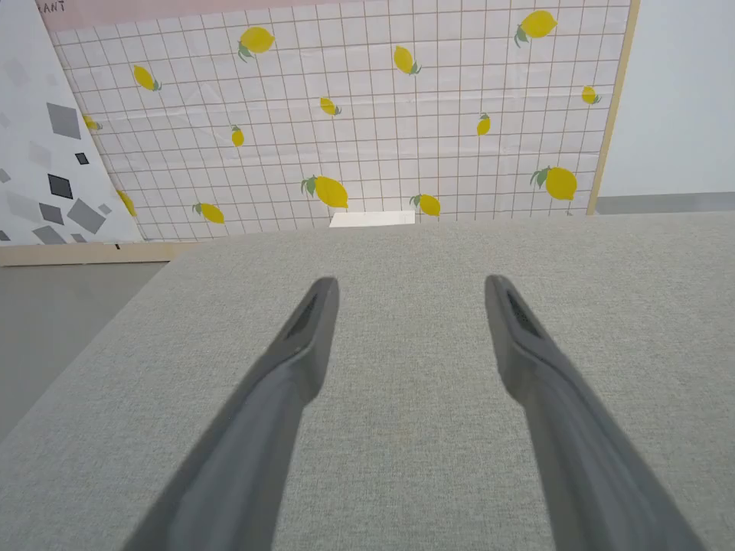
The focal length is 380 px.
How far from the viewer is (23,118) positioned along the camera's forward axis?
941 millimetres

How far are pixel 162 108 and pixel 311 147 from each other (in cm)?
35.7

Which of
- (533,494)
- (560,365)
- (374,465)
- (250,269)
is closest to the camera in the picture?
(560,365)

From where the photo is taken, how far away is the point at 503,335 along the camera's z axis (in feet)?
0.30

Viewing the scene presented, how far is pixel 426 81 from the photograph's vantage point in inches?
31.77

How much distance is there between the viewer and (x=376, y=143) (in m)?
0.90

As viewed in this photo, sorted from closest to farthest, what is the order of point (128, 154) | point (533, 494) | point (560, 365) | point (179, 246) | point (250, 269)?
point (560, 365) → point (533, 494) → point (250, 269) → point (128, 154) → point (179, 246)

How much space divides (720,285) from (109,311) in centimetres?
121.4

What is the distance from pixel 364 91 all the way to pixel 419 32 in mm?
168

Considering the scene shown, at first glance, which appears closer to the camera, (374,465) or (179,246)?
(374,465)

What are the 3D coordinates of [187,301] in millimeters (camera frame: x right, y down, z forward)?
(-183, 26, 395)

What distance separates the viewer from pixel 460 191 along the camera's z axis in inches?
37.49

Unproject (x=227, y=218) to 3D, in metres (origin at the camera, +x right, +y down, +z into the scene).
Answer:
(-0.386, -0.160, 1.065)

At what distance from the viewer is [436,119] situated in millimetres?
852

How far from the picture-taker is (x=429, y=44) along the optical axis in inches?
30.06

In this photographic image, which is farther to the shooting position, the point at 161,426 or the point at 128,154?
the point at 128,154

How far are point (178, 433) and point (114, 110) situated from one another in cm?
94.9

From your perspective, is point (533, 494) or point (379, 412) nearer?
point (533, 494)

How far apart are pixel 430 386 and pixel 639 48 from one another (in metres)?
1.05

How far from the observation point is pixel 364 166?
937 millimetres

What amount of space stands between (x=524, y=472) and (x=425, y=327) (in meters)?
0.13

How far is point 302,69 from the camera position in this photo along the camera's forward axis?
32.19 inches

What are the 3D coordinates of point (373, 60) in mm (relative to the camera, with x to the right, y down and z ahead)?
(12, -468, 792)
